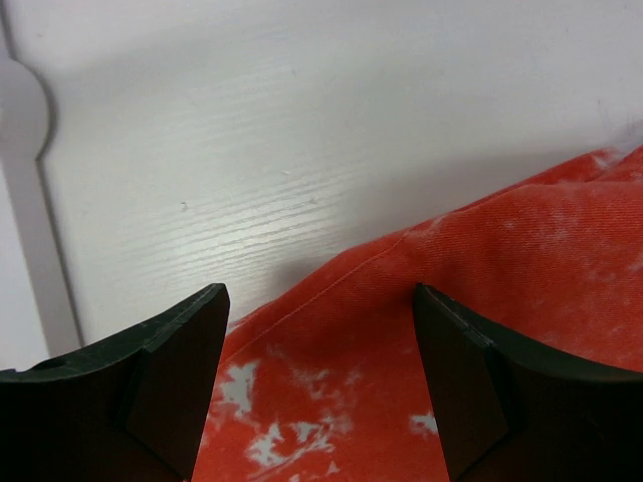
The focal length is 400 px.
Q: Is the fingertip distance to the red cloth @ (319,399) shorter than 3.1 centimetres?
A: no
